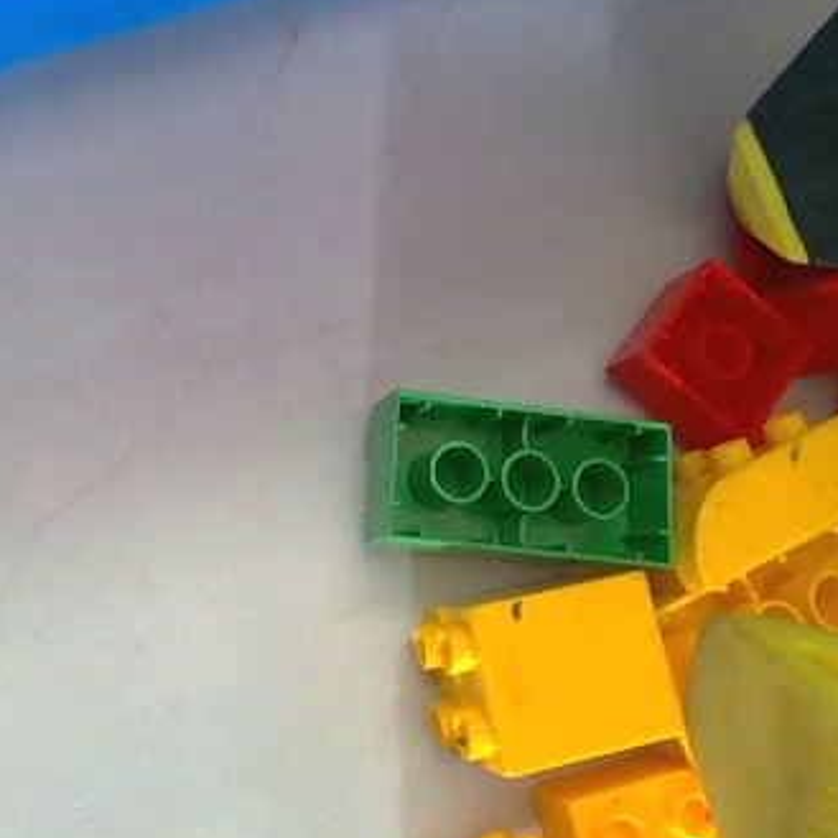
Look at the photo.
Q: After turning the picture upside down, would the green studded plastic brick @ (472, 475) end up nearer the bottom edge than the yellow brick @ (551, 678)?
A: yes
Q: Pushing the yellow brick @ (551, 678) rightward: does that bring it nearer the image centre?
A: no
Q: Discarding the one that sits higher in the picture, which of the yellow brick @ (551, 678) or the green studded plastic brick @ (472, 475) is kept?
A: the yellow brick
